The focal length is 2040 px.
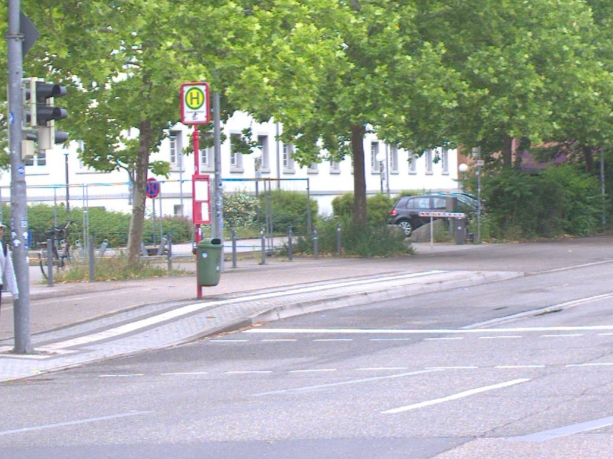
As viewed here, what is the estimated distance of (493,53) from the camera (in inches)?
1971

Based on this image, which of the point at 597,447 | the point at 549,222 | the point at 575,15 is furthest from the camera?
the point at 549,222

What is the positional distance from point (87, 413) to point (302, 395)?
2049mm

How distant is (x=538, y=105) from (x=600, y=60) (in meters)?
11.6

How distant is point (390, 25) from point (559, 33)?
5.75 m

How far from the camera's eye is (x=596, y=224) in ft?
231

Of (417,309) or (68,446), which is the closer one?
(68,446)

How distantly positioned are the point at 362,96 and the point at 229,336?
2051cm

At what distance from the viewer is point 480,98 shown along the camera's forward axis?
5436cm

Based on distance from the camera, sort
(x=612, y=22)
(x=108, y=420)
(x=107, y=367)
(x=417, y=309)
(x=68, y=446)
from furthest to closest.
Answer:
(x=612, y=22), (x=417, y=309), (x=107, y=367), (x=108, y=420), (x=68, y=446)

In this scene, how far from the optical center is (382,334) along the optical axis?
87.1ft

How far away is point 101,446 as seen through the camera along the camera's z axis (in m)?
14.0

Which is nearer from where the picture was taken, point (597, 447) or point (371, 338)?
point (597, 447)

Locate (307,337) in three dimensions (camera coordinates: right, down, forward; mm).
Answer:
(12, 1400, 26520)

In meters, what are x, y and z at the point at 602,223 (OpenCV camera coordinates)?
(10.15, -0.21, 70.07)

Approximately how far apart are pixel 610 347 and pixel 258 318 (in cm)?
690

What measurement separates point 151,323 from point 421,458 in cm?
1545

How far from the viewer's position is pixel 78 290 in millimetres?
34385

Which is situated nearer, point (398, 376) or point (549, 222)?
point (398, 376)

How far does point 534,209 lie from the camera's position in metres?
63.8

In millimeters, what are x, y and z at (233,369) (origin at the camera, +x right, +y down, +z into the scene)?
(-782, 1499, 22034)

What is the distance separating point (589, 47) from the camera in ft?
164

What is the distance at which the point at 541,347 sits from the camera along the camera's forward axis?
23.4 m
